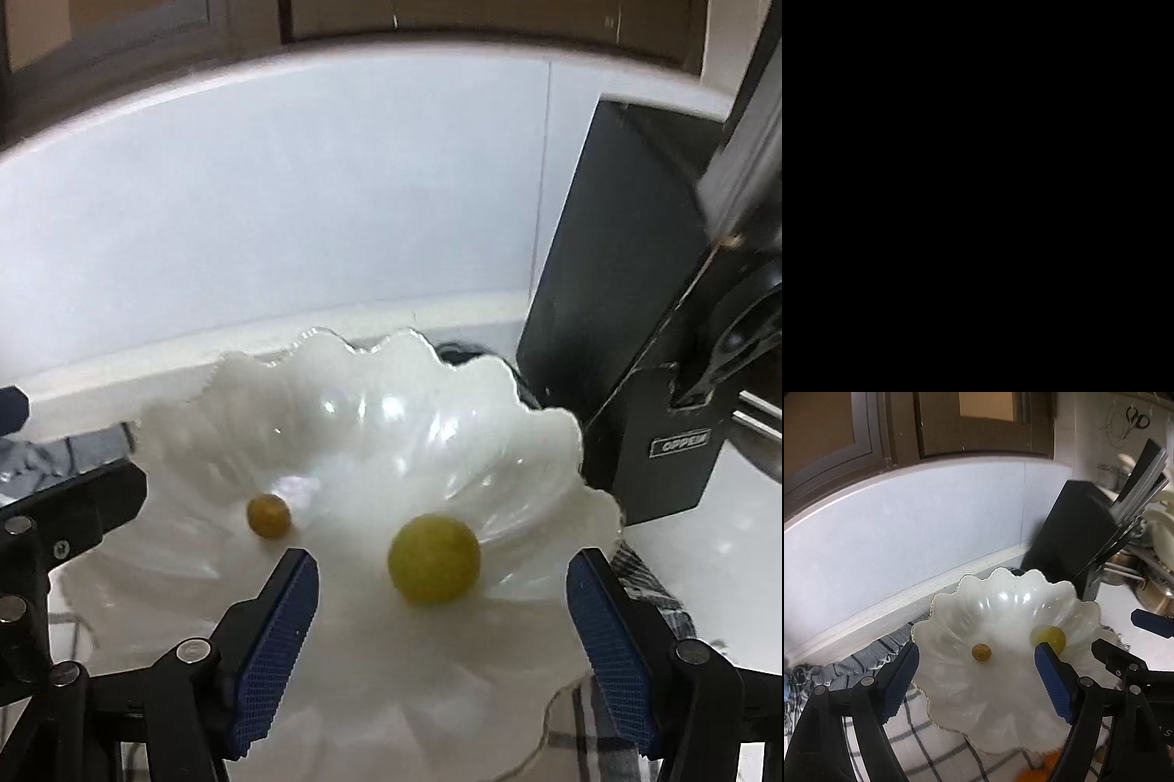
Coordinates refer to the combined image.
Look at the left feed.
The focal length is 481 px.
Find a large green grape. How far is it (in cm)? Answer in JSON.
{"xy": [434, 560], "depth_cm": 22.6}
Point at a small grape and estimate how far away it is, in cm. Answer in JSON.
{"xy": [269, 515], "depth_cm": 26.6}
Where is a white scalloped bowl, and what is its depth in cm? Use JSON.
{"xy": [358, 669], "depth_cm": 22.1}
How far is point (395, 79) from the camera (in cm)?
24.6
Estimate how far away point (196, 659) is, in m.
0.068
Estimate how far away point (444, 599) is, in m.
0.229
